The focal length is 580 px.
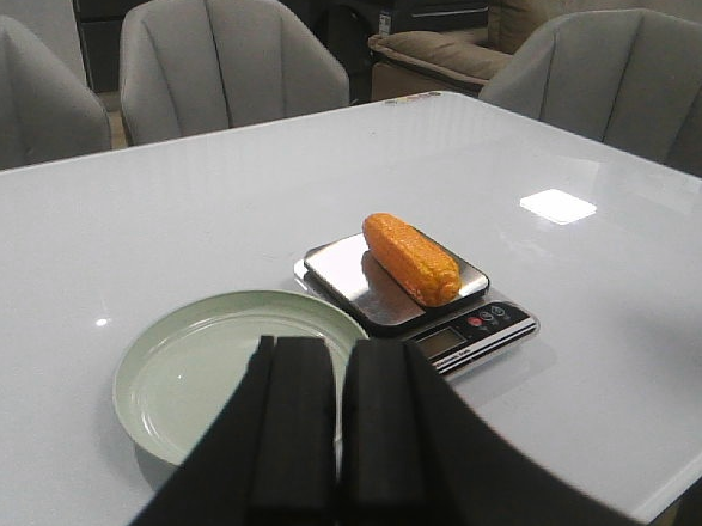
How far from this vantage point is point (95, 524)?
367 mm

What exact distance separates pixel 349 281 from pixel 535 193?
1.244ft

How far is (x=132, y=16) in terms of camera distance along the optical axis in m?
1.12

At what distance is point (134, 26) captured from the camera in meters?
1.10

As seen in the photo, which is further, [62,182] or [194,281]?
[62,182]

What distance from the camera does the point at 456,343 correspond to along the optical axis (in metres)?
0.49

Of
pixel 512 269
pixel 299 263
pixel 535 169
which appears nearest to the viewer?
pixel 299 263

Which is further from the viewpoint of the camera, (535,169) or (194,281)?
(535,169)

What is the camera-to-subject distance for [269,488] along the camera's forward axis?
0.07 m

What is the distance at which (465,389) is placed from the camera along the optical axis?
18.95 inches

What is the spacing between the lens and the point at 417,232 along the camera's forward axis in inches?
21.72

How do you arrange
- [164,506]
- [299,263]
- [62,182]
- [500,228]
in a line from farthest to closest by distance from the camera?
[62,182]
[500,228]
[299,263]
[164,506]

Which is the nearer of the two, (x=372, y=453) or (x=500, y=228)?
(x=372, y=453)

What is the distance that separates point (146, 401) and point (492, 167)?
0.61m

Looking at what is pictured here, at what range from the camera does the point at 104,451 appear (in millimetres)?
412

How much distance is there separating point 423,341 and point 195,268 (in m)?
0.26

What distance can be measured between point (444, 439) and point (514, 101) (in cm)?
115.3

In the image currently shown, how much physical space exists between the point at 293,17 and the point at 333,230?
0.74 meters

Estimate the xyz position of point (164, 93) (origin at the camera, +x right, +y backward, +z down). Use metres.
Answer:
(-0.363, -1.128, -0.329)

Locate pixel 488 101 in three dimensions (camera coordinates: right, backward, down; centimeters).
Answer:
(26.6, -113.3, -31.4)

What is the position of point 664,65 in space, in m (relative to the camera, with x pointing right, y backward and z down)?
(0.587, -1.107, -0.371)

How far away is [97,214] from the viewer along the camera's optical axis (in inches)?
27.74

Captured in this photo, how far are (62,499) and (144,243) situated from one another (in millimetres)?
326
